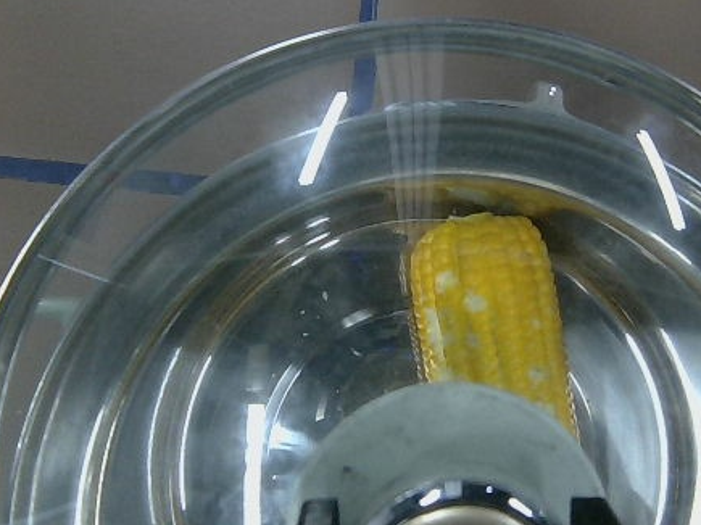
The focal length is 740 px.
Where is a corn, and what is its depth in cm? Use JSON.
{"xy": [485, 308], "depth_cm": 24.1}
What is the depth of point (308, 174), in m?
0.22
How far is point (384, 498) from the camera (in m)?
0.14
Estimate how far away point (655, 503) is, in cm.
27.7
